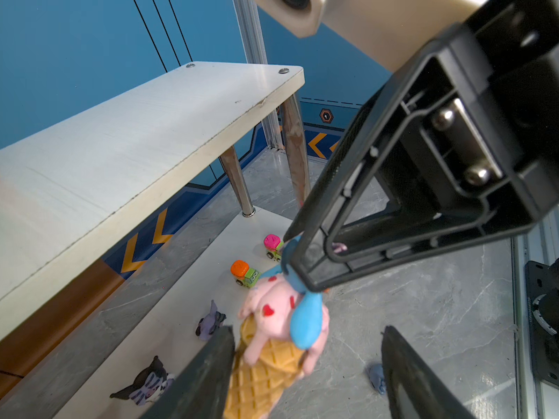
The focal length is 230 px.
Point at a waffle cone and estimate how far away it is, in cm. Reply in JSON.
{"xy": [267, 369], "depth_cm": 8.5}
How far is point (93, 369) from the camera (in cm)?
40.7
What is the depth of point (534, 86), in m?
0.066
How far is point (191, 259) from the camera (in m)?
0.545
